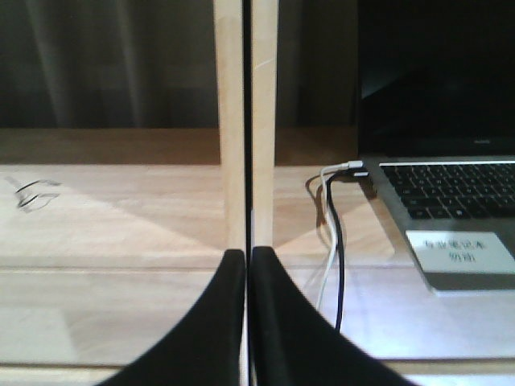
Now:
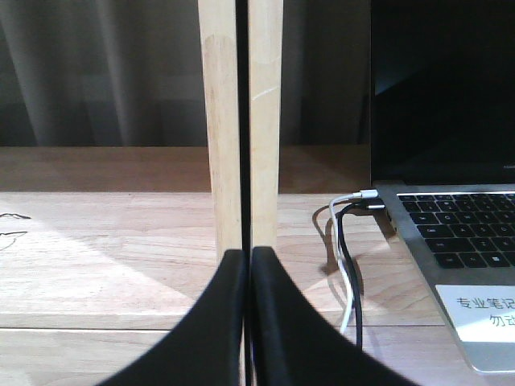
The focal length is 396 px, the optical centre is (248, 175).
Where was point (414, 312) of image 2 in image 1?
[387, 253]
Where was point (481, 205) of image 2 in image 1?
[452, 172]
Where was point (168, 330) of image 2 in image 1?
[183, 269]
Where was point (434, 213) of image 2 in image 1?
[411, 179]
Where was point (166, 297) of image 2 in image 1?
[181, 242]
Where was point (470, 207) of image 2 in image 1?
[442, 174]
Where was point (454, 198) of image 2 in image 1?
[429, 167]
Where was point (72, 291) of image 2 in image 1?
[102, 238]
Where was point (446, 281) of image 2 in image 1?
[415, 228]
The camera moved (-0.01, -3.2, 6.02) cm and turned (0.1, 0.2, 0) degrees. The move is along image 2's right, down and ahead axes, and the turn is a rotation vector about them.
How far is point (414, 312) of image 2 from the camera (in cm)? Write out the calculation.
Match in image 1: (387, 253)
Lens distortion: small
With the camera's turn undone = (387, 253) rotated by (-0.1, -0.2, 0) degrees = (385, 254)
Parallax in y = 254 - 312 = -58 px
Pixels from centre = 254 - 175 = 79 px
Depth = (focal length * move down - pixels from centre * move ahead) / parallax = (396 * (-3.2) - 79 * 6.02) / (-58) = (-1267.2 - 475.58) / (-58) = -1742.78 / (-58) = 30.0 cm
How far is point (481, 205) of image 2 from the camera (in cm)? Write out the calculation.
Match in image 1: (452, 172)
Lens distortion: small
With the camera's turn undone = (452, 172) rotated by (-0.1, -0.2, 0) degrees = (450, 173)
Parallax in y = 173 - 205 = -32 px
Pixels from centre = 173 - 175 = -2 px
Depth = (focal length * move down - pixels from centre * move ahead) / parallax = (396 * (-3.2) - (-2) * 6.02) / (-32) = (-1267.2 - (-12.04)) / (-32) = -1255.16 / (-32) = 39.2 cm
